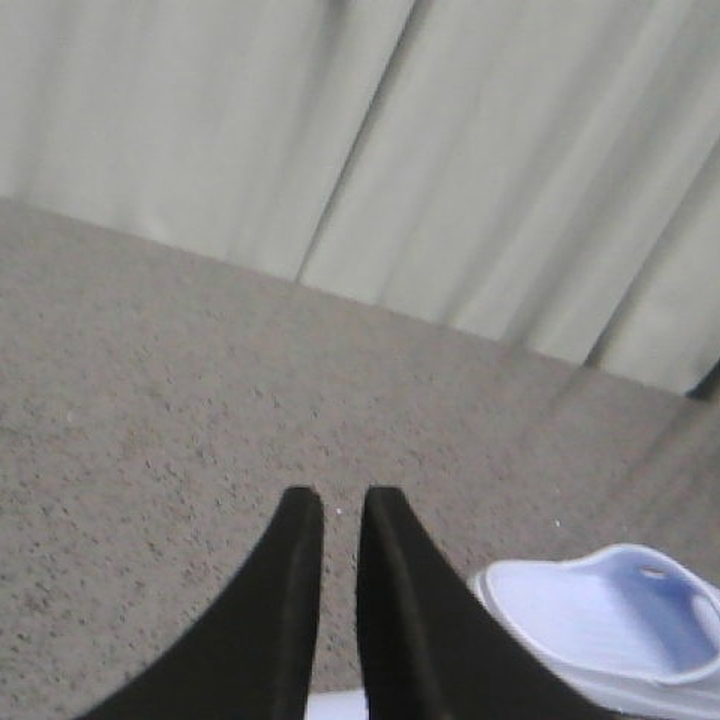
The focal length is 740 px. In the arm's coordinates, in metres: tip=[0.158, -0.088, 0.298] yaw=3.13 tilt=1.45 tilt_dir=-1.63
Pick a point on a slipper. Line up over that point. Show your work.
Slipper: pixel (647, 630)
Going straight down, the gripper lands: below the picture
Error right in the picture ≈ 0.294 m
Error up in the picture ≈ 0.230 m
Picture right, in the arm's axes = (cos(yaw), sin(yaw)) = (cos(3.13), sin(3.13)) = (-1.000, 0.012)
Picture up, in the arm's axes = (-sin(yaw), cos(yaw)) = (-0.012, -1.000)
Move = error right × picture right + error up × picture up = 0.294 × (-1.000, 0.012) + 0.230 × (-0.012, -1.000) = (-0.297, -0.226) m
New position = tip + move = (0.158, -0.088) + (-0.297, -0.226) = (-0.139, -0.314) m
Length of the move = √((-0.297)² + (-0.226)²) = 0.373 m
Lined up already (within 0.02 m)? 0.373 ≥ 0.02, so no
